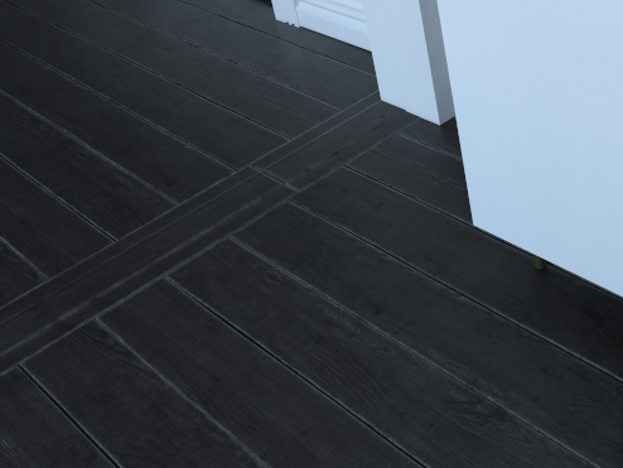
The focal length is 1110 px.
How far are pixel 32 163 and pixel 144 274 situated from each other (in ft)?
2.31

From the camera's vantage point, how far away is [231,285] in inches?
94.0

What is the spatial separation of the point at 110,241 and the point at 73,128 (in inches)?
24.7

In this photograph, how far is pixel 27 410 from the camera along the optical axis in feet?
7.24

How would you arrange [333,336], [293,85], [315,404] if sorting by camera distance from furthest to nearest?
[293,85] > [333,336] > [315,404]

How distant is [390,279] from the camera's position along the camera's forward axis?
229cm

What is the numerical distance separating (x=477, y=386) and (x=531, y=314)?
0.67 ft

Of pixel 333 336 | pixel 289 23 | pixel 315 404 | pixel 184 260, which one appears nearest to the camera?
pixel 315 404

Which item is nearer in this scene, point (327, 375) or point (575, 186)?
point (575, 186)

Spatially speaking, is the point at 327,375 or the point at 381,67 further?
the point at 381,67

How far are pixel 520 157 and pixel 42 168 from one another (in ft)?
4.88

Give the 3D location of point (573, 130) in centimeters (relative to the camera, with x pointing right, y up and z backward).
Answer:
(43, 17, -179)

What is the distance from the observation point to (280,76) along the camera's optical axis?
3.14m

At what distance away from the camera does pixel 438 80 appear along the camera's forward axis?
2682mm

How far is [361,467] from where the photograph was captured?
1911 mm

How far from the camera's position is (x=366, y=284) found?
7.53 ft

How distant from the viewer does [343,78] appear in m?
3.05

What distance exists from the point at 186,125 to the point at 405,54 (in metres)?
0.66

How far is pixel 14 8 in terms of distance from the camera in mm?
4010

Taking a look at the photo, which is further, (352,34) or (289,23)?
(289,23)

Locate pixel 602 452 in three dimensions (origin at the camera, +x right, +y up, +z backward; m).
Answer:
(0.47, -0.35, -1.82)

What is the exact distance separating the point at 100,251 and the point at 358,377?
79 centimetres

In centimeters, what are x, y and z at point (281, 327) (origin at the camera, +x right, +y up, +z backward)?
(-6, -18, -224)
